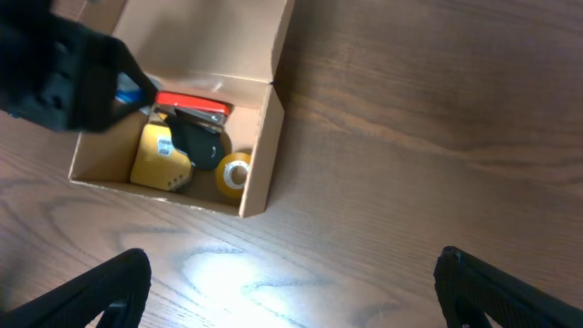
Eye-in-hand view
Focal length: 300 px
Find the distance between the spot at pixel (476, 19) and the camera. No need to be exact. 37 centimeters
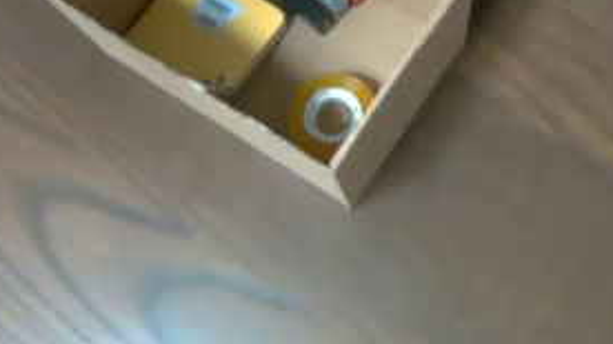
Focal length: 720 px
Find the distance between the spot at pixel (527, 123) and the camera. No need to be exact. 45 centimeters
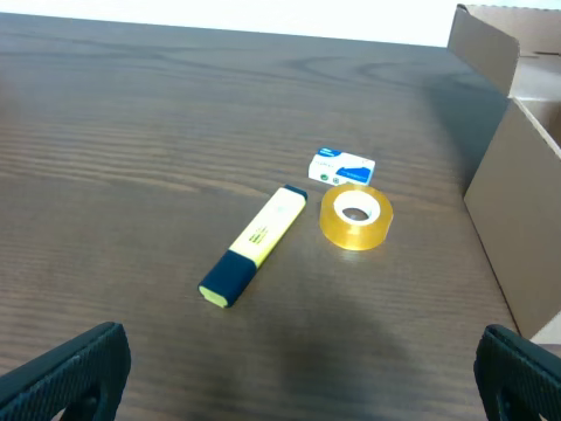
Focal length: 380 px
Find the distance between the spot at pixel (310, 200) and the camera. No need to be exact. 32 centimeters
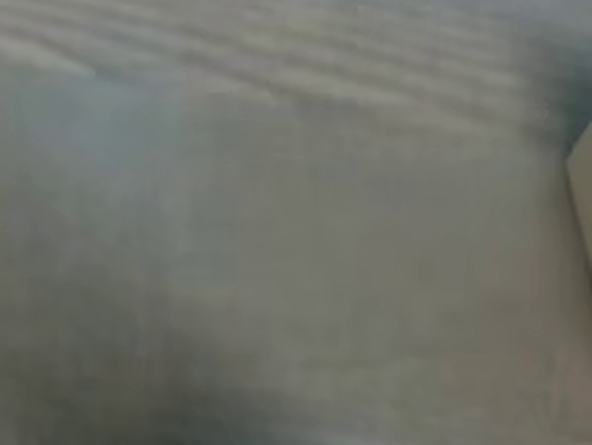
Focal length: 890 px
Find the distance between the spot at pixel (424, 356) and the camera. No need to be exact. 27 centimeters
